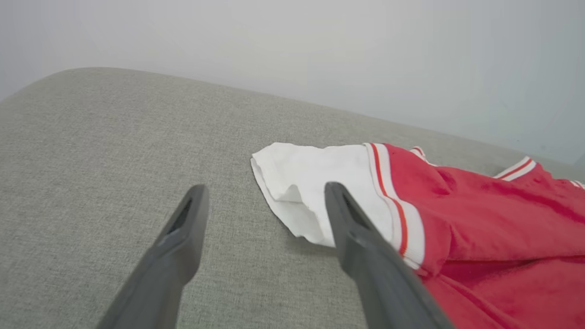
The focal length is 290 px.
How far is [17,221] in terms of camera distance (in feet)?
0.594

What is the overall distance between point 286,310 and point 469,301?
11.0 centimetres

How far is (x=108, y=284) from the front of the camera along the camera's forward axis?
166 mm

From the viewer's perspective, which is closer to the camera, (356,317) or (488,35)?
(356,317)

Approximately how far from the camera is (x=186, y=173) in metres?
0.242

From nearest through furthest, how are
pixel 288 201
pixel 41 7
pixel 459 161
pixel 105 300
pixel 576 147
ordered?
1. pixel 105 300
2. pixel 288 201
3. pixel 459 161
4. pixel 41 7
5. pixel 576 147

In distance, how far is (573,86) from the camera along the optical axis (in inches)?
23.02

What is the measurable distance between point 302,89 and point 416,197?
35.5 centimetres

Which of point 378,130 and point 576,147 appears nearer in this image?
point 378,130

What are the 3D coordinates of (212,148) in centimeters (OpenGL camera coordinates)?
(-7.6, 1.5, -27.4)

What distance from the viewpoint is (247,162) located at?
0.881 feet

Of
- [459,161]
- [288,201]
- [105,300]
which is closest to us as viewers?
[105,300]

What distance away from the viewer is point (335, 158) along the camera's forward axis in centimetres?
27.9

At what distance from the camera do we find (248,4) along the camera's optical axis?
465 millimetres

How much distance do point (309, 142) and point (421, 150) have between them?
0.139 metres

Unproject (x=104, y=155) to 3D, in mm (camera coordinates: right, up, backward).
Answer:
(-163, 8, -241)

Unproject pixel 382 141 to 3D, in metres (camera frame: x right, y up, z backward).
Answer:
(0.103, 0.027, -0.349)

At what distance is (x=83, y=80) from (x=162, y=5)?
0.207 meters

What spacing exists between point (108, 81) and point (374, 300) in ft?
1.300

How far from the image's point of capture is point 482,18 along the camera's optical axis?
495mm

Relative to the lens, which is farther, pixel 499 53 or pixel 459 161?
pixel 499 53

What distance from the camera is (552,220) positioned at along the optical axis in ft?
0.897
